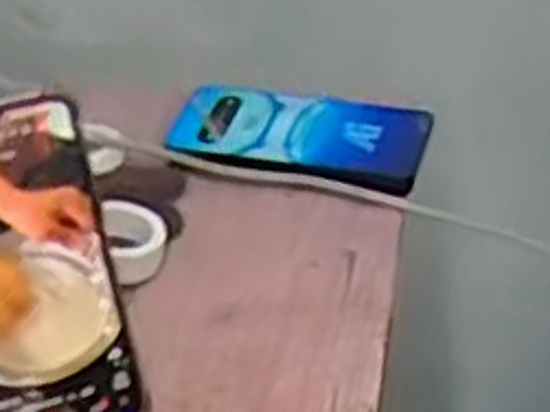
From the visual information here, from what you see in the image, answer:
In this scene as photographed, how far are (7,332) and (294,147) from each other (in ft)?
0.838

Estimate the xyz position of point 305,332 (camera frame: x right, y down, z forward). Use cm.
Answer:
(1.6, 6.7, 65.7)

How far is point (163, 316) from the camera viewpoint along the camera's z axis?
0.669 m

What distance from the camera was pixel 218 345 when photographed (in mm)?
661

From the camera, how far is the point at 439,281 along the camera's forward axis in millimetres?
1188

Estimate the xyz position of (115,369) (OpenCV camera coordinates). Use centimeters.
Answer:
(-7.7, 7.9, 59.4)

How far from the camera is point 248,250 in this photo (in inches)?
27.97

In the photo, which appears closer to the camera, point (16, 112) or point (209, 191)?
point (16, 112)

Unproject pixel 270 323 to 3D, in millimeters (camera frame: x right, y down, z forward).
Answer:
(-2, 64, 673)

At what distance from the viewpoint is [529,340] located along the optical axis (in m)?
1.227

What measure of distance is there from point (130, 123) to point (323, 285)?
13.55 inches

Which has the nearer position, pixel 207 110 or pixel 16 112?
pixel 16 112

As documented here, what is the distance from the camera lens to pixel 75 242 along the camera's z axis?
57.9 cm

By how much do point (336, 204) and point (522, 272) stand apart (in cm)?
47.5

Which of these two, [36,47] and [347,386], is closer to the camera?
[347,386]

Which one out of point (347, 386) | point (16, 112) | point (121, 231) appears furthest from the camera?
point (121, 231)

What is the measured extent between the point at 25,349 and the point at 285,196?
0.221m

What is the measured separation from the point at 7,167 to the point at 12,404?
4.46 inches

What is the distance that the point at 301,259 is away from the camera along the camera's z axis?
2.310ft

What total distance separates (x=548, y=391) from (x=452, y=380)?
0.098m

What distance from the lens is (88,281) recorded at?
0.585 meters

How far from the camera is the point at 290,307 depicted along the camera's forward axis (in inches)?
26.74

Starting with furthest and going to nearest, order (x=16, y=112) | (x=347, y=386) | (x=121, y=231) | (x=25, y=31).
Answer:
(x=25, y=31), (x=121, y=231), (x=347, y=386), (x=16, y=112)
